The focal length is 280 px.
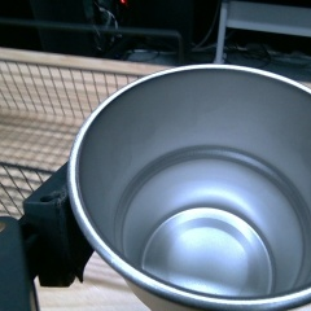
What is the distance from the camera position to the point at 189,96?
0.329 feet

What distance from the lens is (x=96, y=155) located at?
0.085 m

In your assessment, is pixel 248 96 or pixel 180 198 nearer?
pixel 248 96

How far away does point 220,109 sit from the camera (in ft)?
0.345

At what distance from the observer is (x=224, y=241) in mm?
120

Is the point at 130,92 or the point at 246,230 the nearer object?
the point at 130,92

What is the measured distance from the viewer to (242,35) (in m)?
1.959

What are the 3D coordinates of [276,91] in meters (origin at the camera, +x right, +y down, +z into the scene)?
(0.042, -0.022, 0.093)

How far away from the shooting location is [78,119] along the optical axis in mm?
364

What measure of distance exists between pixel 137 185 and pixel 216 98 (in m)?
0.044

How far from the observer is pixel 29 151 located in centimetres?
32.7

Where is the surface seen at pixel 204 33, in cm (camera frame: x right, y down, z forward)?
(32.2, -80.5, 181.9)

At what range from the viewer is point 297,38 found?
180.8 centimetres

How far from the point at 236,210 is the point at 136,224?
4.7 centimetres

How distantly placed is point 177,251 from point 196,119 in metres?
0.056

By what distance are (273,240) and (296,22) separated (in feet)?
5.582

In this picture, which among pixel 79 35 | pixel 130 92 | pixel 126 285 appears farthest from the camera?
pixel 79 35

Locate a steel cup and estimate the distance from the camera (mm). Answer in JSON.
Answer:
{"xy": [227, 188], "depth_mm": 124}
